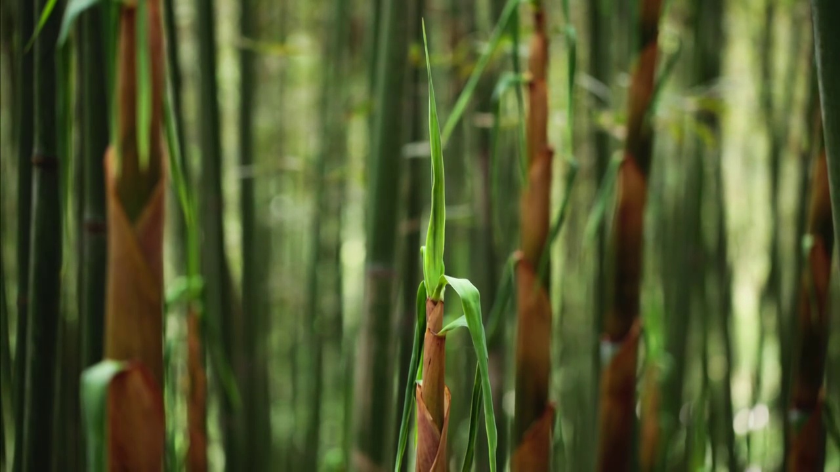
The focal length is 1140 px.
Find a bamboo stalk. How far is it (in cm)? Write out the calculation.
Location: (812, 332)
Edge pixels: (804, 469), (822, 154)
Span in the image = √((822 − 804)² + (469 − 154)²) = 316 px
Actual span ≈ 39.4 cm
Distance = focal length × actual span ÷ span in the image = 1140 × 39.4 ÷ 316 = 142.1 cm
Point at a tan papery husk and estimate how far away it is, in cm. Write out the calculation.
Location: (135, 421)
Edge pixels: (134, 362), (136, 471)
Span in the image = √((136 − 134)² + (471 − 362)²) = 109 px
Actual span ≈ 9.8 cm
Distance = focal length × actual span ÷ span in the image = 1140 × 9.8 ÷ 109 = 102.5 cm
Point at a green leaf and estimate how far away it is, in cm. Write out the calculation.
Location: (438, 196)
Edge pixels: (425, 24), (438, 299)
Span in the image = √((438 − 425)² + (299 − 24)²) = 275 px
Actual span ≈ 24.6 cm
Distance = focal length × actual span ÷ span in the image = 1140 × 24.6 ÷ 275 = 102.0 cm
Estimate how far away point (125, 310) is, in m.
1.017
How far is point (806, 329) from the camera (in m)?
1.417
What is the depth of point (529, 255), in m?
1.306
